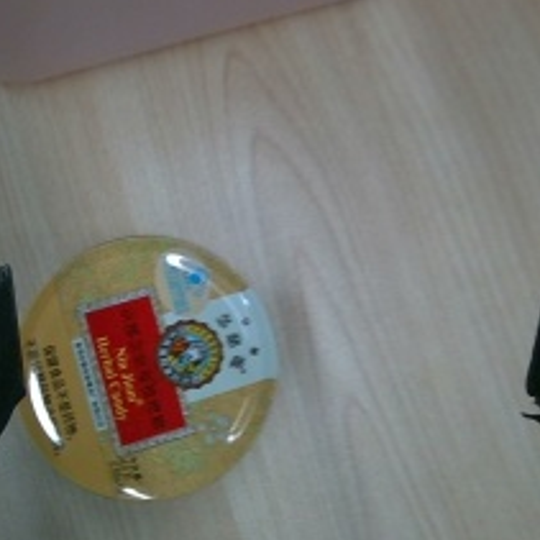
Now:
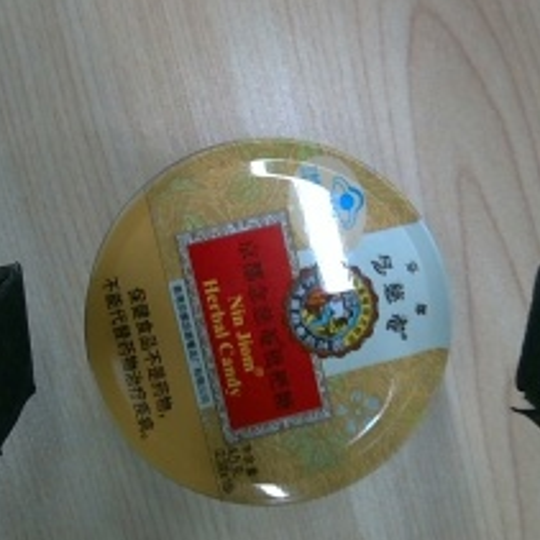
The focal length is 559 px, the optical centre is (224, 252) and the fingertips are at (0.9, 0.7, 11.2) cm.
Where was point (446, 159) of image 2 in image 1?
[285, 243]
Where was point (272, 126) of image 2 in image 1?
[155, 225]
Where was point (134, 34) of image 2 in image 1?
[51, 163]
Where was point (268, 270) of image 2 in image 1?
[142, 328]
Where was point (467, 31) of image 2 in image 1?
[293, 151]
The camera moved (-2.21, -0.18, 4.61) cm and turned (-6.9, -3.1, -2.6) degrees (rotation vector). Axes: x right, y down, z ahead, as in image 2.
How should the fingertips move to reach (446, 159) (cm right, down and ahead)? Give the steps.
Same point in image 1: (285, 243)
Lens distortion: small
Without the rotation = (285, 243) rotated by (6.9, 3.1, 2.6) degrees = (318, 178)
Shift in x = 318 - 446 = -128 px
Pixels from centre = 318 - 224 = 94 px
Depth = (focal length · move right - pixels from centre · move ahead) / shift = (559 · (-2.21) - 94 · 4.61) / (-128) = (-1235.39 - 433.34) / (-128) = -1668.73 / (-128) = 13.0 cm
Right of the camera = (x - centre x) · depth / focal length = (446 - 224) · 13.0 / 559 = 5.2 cm
Down from the camera = (y - centre y) · depth / focal length = (159 - 252) · 13.0 / 559 = -2.2 cm
From the fingertips = (right, down, depth) - fingertips = (5.2, -2.2, 13.0) - (0.9, 0.7, 11.2) = (4.3, -2.9, 1.8) cm
Between the fingers? no
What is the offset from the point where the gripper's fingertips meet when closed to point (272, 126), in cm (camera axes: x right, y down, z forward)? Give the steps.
Same point in image 1: (155, 225)
Lens distortion: small
Without the rotation = (155, 225) rotated by (6.9, 3.1, 2.6) degrees = (188, 155)
Shift in x = 188 - 272 = -84 px
Pixels from centre = 188 - 224 = -36 px
Depth = (focal length · move right - pixels from centre · move ahead) / shift = (559 · (-2.21) - (-36) · 4.61) / (-84) = (-1235.39 - (-165.96)) / (-84) = -1069.43 / (-84) = 12.7 cm
Right of the camera = (x - centre x) · depth / focal length = (272 - 224) · 12.7 / 559 = 1.1 cm
Down from the camera = (y - centre y) · depth / focal length = (126 - 252) · 12.7 / 559 = -2.9 cm
From the fingertips = (right, down, depth) - fingertips = (1.1, -2.9, 12.7) - (0.9, 0.7, 11.2) = (0.2, -3.6, 1.5) cm
Between the fingers? no
